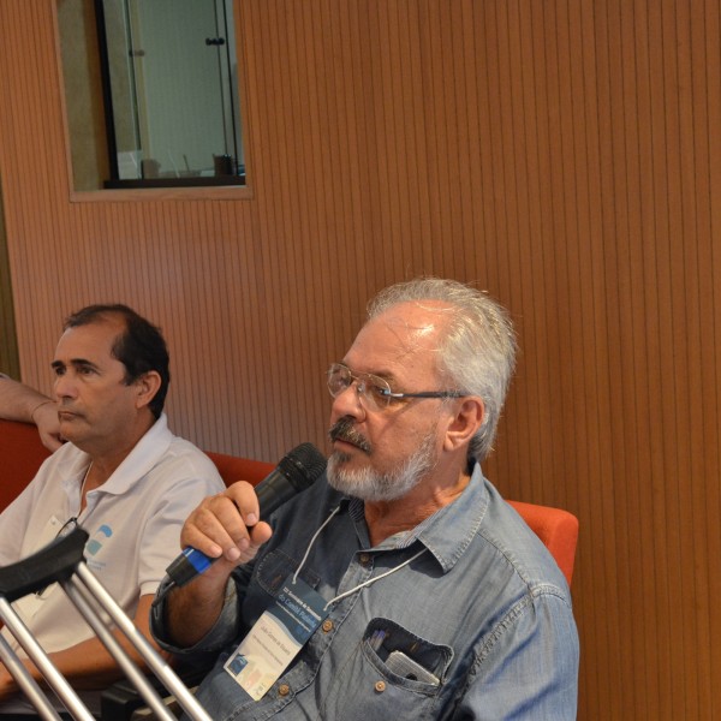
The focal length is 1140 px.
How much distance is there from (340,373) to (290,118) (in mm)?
1326

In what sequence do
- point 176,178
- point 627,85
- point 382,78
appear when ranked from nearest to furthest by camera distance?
point 627,85
point 382,78
point 176,178

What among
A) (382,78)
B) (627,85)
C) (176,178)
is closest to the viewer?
(627,85)

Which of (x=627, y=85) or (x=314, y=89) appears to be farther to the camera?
(x=314, y=89)

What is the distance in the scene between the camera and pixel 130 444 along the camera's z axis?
2867 mm

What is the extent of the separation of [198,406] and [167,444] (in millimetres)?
958

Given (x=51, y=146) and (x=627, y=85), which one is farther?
(x=51, y=146)

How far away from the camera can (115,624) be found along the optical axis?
118 cm

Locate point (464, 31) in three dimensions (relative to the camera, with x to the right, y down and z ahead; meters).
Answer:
(0.25, -0.79, 2.74)

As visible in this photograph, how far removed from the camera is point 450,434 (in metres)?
2.07

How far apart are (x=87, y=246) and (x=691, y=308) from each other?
2267mm

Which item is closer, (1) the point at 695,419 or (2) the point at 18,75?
(1) the point at 695,419

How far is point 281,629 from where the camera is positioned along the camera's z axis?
6.77ft

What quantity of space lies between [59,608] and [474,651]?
1.24 meters

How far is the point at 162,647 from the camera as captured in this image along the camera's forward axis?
2215mm

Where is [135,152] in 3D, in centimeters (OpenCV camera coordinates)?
(-78, -72, 395)

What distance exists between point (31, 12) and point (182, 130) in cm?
80

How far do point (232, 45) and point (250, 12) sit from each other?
21cm

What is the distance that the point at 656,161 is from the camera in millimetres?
2461

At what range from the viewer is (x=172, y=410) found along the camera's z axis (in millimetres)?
3840

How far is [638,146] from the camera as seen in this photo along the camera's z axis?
248 cm

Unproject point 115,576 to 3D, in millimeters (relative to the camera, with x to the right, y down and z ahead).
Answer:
(-569, 502, 2656)

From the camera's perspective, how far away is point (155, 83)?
12.5 feet
